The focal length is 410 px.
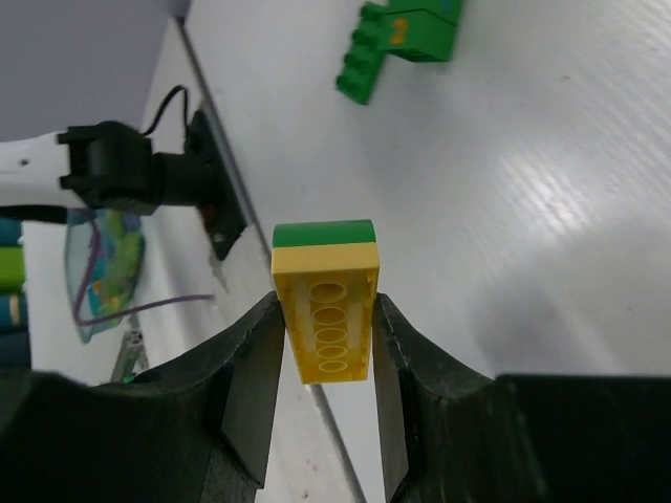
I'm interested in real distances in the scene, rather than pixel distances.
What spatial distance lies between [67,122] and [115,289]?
1.068ft

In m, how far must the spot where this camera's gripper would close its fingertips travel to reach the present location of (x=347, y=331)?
0.01

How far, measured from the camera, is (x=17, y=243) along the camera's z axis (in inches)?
88.91

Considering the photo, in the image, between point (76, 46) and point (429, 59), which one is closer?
point (429, 59)

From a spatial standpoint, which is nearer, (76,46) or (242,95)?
(242,95)

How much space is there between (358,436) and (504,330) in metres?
0.16

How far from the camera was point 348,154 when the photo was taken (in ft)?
1.03

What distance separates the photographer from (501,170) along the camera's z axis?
0.22 meters

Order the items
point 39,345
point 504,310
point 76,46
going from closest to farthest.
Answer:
1. point 504,310
2. point 76,46
3. point 39,345

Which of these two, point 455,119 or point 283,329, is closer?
point 283,329

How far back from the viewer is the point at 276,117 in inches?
15.58

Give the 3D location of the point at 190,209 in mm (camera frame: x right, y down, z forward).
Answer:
(-222, -58, 594)

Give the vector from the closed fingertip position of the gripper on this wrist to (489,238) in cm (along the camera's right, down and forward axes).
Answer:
(8.5, -2.4, 7.6)

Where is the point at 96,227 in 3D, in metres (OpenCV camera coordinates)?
(-0.502, -0.043, 0.831)

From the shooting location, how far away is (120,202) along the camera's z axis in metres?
0.42

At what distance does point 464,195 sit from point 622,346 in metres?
0.11

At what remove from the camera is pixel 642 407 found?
1.26 inches

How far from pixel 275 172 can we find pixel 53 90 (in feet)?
1.58

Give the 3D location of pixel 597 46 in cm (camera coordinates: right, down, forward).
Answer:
(11.2, -9.0, 18.0)

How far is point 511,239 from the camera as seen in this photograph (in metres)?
0.21

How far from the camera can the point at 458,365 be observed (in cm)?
8.2

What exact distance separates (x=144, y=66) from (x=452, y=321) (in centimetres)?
66.1

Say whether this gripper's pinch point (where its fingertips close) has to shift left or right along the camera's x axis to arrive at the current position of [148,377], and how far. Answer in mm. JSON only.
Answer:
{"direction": "left", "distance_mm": 30}

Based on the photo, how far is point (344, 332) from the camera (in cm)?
15.5

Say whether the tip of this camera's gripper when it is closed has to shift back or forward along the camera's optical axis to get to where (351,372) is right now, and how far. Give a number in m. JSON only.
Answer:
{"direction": "forward", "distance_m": 0.036}

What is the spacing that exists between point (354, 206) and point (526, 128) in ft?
0.45

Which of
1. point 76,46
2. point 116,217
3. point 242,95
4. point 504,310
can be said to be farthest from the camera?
point 116,217
